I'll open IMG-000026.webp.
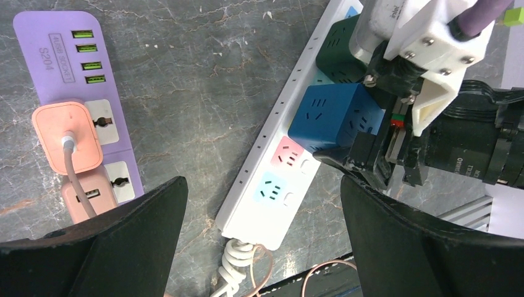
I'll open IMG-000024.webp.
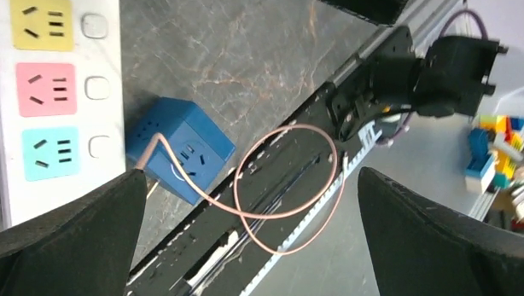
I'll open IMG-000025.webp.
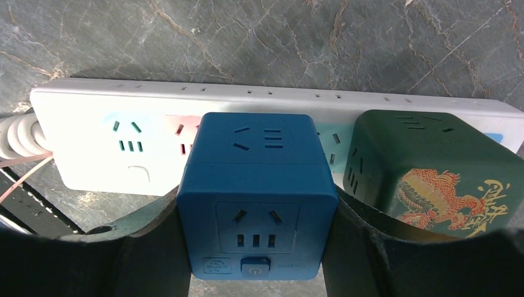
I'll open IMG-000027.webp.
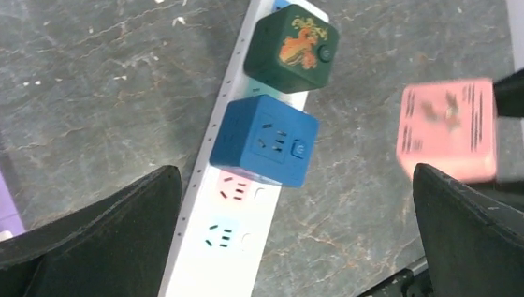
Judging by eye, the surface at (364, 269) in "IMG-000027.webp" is 48.4 centimetres from the camera.
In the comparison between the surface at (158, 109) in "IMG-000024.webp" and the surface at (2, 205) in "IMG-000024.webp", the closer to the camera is the surface at (2, 205) in "IMG-000024.webp".
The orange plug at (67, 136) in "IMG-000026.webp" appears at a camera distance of 15.2 centimetres.
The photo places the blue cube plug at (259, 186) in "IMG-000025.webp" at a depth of 9.7 centimetres.
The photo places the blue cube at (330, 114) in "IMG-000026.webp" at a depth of 23.5 centimetres.
